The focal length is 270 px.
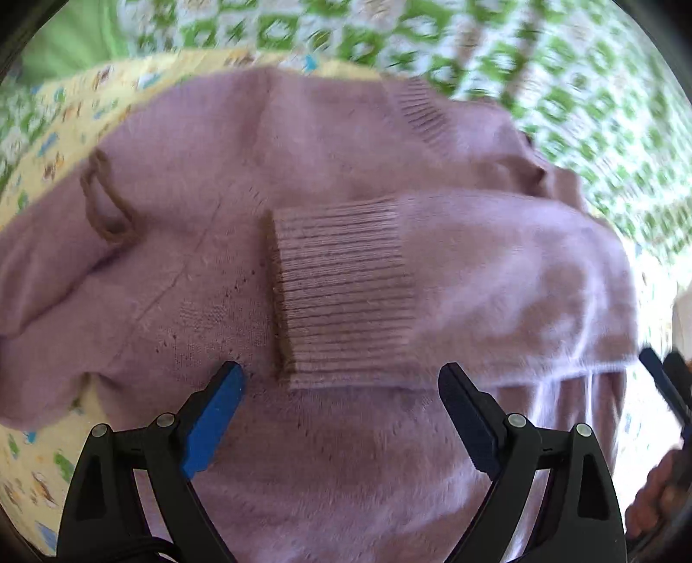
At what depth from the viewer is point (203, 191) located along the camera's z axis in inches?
4.81

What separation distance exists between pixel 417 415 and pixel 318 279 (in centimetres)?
8.0

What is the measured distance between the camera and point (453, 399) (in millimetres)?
90

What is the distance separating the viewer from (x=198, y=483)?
84 millimetres

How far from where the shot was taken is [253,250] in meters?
0.122

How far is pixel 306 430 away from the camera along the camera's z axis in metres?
0.105

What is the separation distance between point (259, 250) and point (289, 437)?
0.087 m

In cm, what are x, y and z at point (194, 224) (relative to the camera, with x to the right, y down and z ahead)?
(-7.6, -3.4, 11.9)

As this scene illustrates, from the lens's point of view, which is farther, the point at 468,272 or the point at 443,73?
the point at 443,73

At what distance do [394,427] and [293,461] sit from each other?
4.9 cm

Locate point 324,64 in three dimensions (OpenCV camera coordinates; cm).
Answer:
(-1.7, -22.5, 19.3)

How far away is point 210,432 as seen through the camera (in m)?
0.071

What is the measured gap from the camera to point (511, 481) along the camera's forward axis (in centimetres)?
4.1

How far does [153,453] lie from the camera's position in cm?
4.7

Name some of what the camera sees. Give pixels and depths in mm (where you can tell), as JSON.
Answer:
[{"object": "small pink knit sweater", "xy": [329, 182]}, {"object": "ribbed cuff", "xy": [342, 286], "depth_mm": 113}, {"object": "yellow printed sheet", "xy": [56, 143]}]

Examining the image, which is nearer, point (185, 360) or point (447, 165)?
point (185, 360)

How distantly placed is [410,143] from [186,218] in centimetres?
15.3

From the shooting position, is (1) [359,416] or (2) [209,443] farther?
(1) [359,416]
